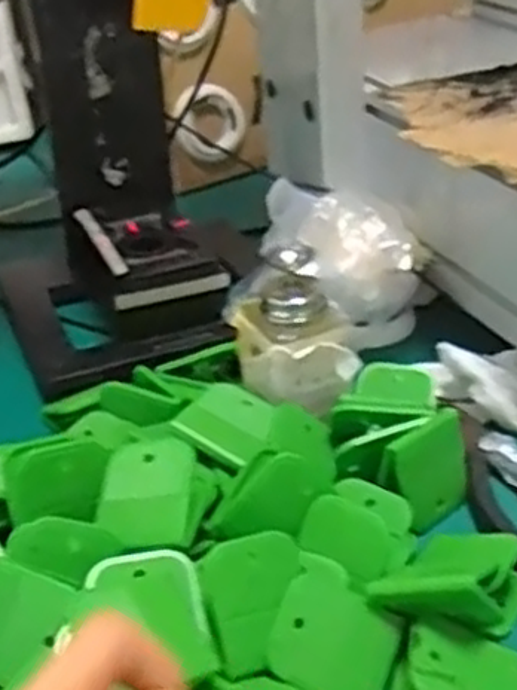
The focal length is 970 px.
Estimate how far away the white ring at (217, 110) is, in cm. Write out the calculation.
Endpoints: (209, 82), (209, 164)
Actual size ≈ 7.8 cm
Size in pixels = 164 - 82 = 82 px
Distance = focal length × actual size / size in pixels = 970 × 7.8 / 82 = 92.3 cm
